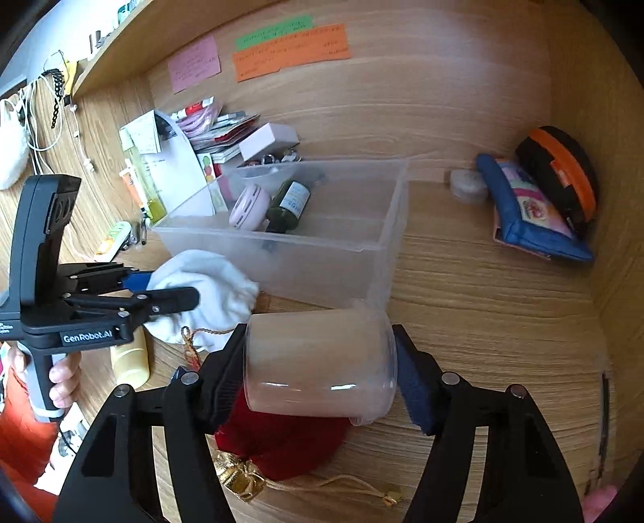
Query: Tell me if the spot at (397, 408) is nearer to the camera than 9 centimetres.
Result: no
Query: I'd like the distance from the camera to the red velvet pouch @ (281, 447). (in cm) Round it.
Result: 12
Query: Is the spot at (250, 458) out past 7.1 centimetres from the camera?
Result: yes
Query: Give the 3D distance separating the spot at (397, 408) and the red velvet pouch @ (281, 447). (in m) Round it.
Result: 0.08
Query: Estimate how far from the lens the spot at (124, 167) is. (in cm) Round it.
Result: 38
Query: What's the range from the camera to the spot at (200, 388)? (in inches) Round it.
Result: 3
